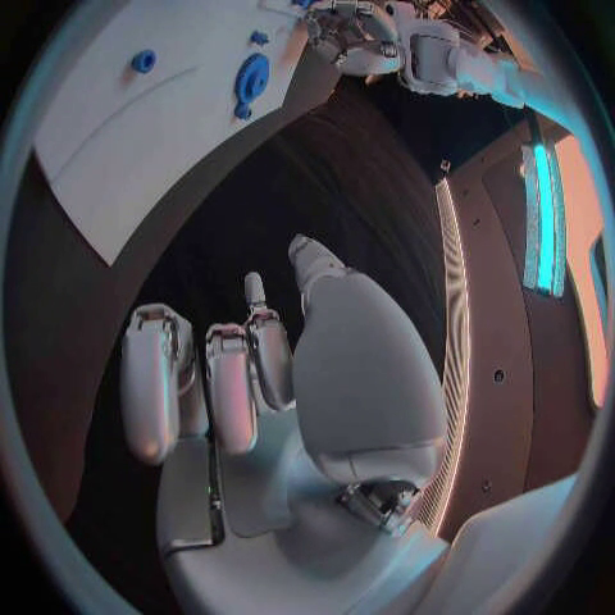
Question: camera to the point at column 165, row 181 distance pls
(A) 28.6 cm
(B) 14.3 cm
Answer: B

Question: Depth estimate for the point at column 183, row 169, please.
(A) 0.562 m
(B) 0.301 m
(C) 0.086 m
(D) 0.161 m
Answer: D

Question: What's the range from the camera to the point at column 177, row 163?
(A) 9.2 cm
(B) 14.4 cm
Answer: B

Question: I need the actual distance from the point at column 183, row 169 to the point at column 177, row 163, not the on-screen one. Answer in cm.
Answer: 1.8 cm

